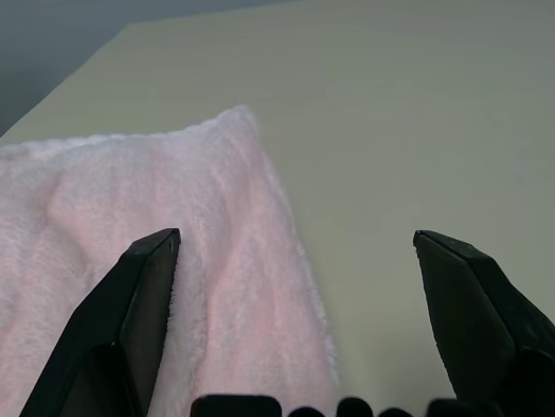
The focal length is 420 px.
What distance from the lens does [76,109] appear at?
1.618 feet

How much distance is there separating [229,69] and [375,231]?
14.73 inches

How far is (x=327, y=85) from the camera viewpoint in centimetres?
46.0

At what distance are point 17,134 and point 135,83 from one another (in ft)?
0.535

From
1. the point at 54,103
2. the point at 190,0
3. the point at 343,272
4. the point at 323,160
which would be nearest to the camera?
the point at 343,272

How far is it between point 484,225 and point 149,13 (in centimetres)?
97.8

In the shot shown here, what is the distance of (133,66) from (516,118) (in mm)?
510

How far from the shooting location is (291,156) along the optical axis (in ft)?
1.116

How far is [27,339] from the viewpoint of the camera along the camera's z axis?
15.9 centimetres

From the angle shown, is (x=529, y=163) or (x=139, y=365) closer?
(x=139, y=365)

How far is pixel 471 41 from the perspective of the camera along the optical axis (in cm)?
52.7

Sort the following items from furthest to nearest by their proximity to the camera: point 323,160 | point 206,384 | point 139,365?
1. point 323,160
2. point 206,384
3. point 139,365

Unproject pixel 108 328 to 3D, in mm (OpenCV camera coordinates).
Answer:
(-35, 25, 86)

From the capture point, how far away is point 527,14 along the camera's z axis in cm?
59.4

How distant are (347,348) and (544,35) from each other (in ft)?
1.676

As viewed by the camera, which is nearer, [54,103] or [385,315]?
[385,315]

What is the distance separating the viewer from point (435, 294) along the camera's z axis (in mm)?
123

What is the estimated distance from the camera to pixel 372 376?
0.180m

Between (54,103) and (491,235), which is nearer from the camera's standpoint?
(491,235)

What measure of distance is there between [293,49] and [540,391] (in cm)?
57.2

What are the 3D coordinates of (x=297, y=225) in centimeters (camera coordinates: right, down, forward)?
(1.2, 1.1, 26.8)

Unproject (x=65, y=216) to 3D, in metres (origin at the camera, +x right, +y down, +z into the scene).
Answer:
(-0.104, 0.004, 0.199)

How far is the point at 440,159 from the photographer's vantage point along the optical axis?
313 mm
